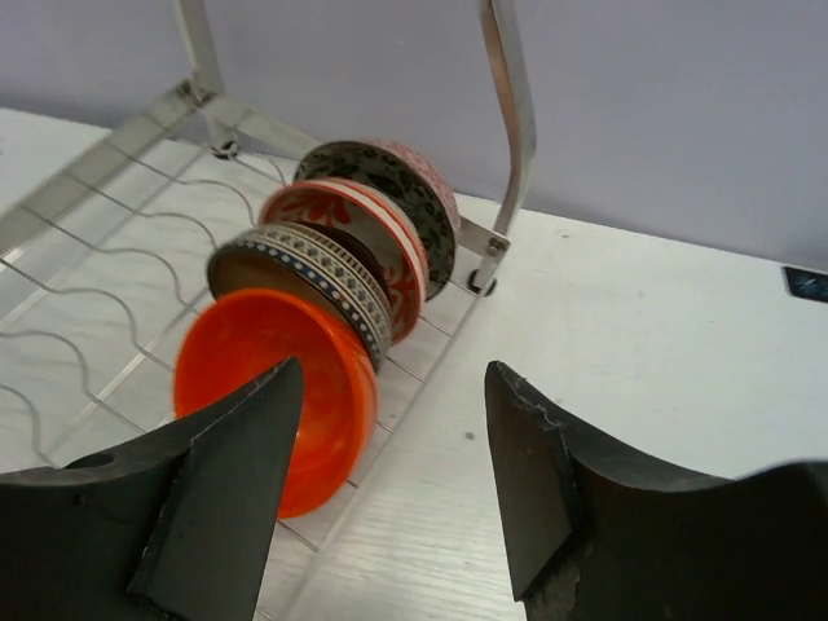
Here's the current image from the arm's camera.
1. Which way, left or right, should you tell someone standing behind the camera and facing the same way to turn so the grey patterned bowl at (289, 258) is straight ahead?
left
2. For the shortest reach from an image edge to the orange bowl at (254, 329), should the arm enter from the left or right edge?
left
